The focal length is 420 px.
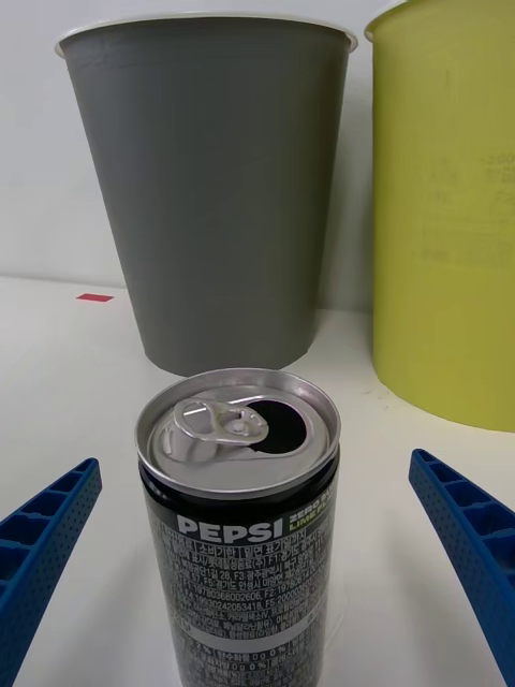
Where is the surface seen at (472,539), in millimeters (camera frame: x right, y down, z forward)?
(52, 45, 98)

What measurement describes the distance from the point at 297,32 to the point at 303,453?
23.2 centimetres

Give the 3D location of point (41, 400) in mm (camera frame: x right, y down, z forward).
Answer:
(-157, 40, 311)

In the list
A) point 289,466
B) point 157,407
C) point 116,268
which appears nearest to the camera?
point 289,466

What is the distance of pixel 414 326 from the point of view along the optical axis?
0.878 feet

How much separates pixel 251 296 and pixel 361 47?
0.803ft

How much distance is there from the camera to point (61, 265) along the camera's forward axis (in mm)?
573

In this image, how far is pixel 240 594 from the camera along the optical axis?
9.9 centimetres

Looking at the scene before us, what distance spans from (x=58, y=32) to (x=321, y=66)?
0.350 m

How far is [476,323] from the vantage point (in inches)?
9.35

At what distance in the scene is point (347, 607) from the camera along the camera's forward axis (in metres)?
0.166

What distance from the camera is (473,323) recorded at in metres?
0.239

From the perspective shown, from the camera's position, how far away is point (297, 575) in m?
0.102

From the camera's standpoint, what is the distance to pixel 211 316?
0.305 m

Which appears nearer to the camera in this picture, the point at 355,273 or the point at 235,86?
the point at 235,86

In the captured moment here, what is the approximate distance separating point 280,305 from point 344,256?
0.501ft

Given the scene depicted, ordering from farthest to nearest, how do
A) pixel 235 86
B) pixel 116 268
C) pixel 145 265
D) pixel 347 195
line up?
pixel 116 268 → pixel 347 195 → pixel 145 265 → pixel 235 86

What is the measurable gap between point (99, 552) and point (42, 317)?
13.54 inches

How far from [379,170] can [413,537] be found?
8.27 inches

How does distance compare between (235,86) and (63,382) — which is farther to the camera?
(63,382)

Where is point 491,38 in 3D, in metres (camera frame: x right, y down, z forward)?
(0.100, -0.129, 0.175)

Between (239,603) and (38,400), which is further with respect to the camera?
(38,400)

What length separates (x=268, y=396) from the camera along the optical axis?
121mm
